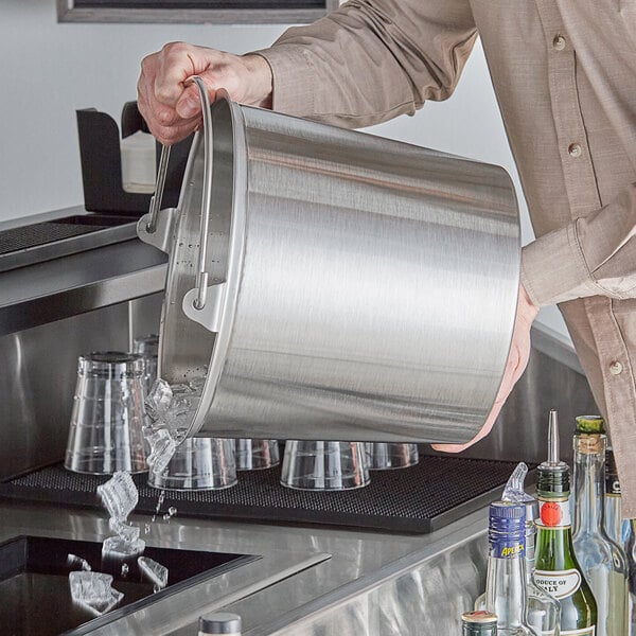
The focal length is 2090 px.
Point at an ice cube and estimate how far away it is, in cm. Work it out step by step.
Location: (93, 592)
Endpoints: (69, 578), (117, 604)
Apparent size = sqrt((117 - 69)**2 + (604 - 578)**2) = 55 px
Actual size ~ 4.9 cm
Depth = focal length * actual size / apparent size = 2090 * 4.9 / 55 = 186.2 cm
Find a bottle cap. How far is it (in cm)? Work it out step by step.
Location: (221, 623)
Endpoints: (199, 624), (241, 622)
Apparent size = sqrt((241 - 199)**2 + (624 - 622)**2) = 42 px
Actual size ~ 3.2 cm
Depth = focal length * actual size / apparent size = 2090 * 3.2 / 42 = 159.2 cm
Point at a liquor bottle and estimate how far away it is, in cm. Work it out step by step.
Location: (560, 544)
Endpoints: (551, 412), (572, 635)
Apparent size = sqrt((572 - 551)**2 + (635 - 412)**2) = 224 px
Actual size ~ 22.4 cm
Depth = focal length * actual size / apparent size = 2090 * 22.4 / 224 = 209.0 cm
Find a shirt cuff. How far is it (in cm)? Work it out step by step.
Location: (557, 268)
Endpoints: (553, 231), (559, 302)
Apparent size = sqrt((559 - 553)**2 + (302 - 231)**2) = 71 px
Actual size ~ 6.3 cm
Depth = focal length * actual size / apparent size = 2090 * 6.3 / 71 = 185.5 cm
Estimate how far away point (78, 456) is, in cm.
219.9
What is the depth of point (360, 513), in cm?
205.6
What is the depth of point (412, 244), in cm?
163.6
